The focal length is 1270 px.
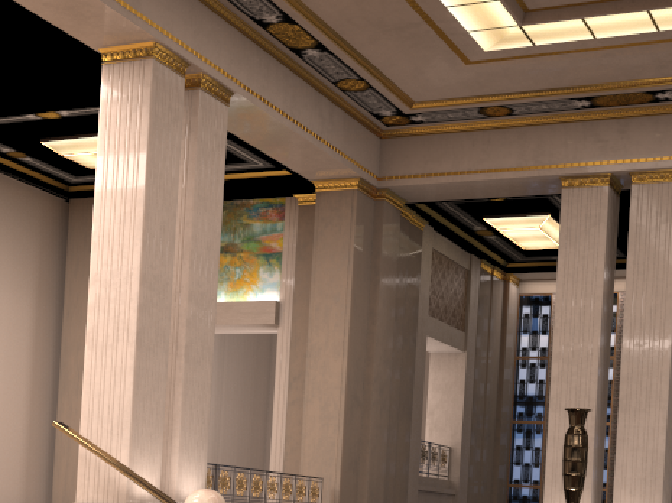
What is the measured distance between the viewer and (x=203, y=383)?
1575 centimetres

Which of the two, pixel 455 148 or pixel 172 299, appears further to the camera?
pixel 455 148

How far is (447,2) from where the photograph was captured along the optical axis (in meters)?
16.1

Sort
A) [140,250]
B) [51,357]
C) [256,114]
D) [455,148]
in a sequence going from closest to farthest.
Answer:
[140,250] → [256,114] → [455,148] → [51,357]

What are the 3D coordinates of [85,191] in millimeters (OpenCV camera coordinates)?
(-4274, -997, 22291)

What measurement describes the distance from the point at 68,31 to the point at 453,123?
7.18m

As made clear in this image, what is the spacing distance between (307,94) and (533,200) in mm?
4947

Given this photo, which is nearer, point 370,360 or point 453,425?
point 370,360

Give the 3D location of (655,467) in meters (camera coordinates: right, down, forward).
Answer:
(4.56, 3.04, 18.05)

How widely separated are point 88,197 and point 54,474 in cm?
479

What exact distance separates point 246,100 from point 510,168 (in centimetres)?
477

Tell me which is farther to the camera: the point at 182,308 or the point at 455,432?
the point at 455,432

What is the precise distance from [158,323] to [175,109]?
8.32ft

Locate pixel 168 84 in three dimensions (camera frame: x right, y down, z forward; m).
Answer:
(-1.95, -1.89, 15.41)

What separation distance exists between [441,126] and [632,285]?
12.8ft

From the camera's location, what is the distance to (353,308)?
19948 mm

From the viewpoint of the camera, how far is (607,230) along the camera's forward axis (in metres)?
19.2

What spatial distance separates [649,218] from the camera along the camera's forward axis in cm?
1891

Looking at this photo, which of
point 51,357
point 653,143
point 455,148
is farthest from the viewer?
point 51,357

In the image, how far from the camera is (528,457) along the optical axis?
26.3 meters

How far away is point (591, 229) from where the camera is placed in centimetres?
1923

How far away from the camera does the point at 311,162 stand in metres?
19.5

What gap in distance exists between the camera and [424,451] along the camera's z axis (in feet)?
76.0
